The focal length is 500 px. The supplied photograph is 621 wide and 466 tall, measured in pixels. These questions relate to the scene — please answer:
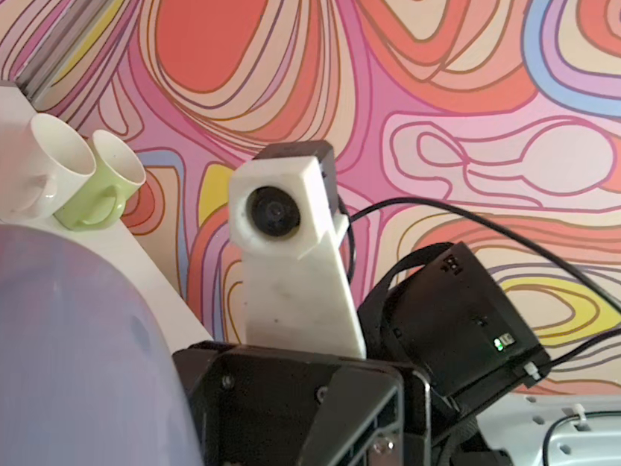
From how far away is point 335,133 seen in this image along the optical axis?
2.310 feet

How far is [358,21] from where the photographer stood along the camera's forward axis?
675mm

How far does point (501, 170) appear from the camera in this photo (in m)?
0.691

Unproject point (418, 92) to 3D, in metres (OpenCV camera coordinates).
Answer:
(0.130, -0.170, 0.683)

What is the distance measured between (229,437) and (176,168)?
59.0cm

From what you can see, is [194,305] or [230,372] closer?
[230,372]

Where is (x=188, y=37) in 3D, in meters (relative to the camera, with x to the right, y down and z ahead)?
(-0.179, -0.267, 0.702)

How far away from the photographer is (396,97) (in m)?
0.687

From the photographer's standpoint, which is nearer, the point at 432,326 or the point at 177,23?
the point at 432,326

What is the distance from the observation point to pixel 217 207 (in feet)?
2.440

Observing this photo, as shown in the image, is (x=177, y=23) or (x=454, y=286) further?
(x=177, y=23)

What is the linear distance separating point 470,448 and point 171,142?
0.570m

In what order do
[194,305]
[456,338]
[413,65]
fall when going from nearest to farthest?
1. [456,338]
2. [413,65]
3. [194,305]

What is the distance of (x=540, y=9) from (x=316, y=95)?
26.8 centimetres

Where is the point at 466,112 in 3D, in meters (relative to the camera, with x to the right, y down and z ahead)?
(0.185, -0.142, 0.681)

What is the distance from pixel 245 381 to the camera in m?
0.200

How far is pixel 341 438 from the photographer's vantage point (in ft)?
0.513

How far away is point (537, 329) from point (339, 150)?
13.00 inches

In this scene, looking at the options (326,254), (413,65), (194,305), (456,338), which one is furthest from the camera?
(194,305)

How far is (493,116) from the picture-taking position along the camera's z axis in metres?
0.679

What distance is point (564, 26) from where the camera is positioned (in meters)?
0.654

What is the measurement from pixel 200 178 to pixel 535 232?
0.445 m

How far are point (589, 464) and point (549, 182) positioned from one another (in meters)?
0.424
